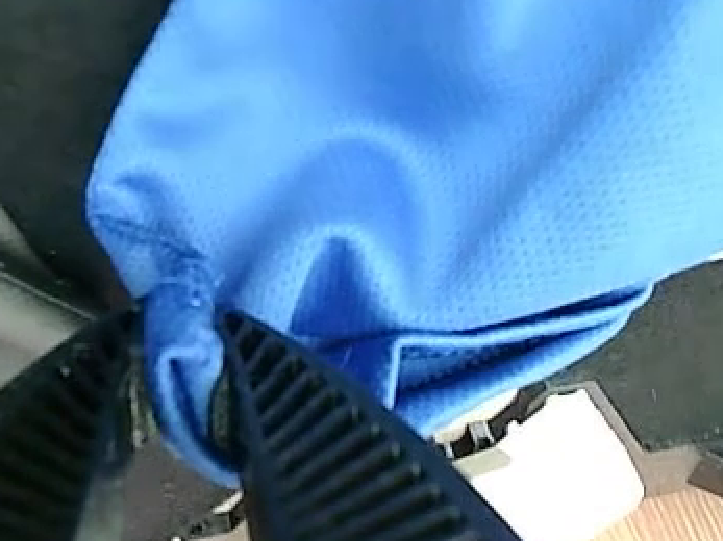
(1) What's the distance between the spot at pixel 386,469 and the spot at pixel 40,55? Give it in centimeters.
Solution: 7.9cm.
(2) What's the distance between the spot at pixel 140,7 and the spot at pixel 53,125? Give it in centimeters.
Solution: 2.6cm.
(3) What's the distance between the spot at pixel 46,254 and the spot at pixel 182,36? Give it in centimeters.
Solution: 5.6cm.
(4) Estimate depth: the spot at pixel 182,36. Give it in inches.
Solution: 4.9in.
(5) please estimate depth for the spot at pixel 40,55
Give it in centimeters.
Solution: 13.3cm.
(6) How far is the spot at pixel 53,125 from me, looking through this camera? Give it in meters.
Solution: 0.143m.
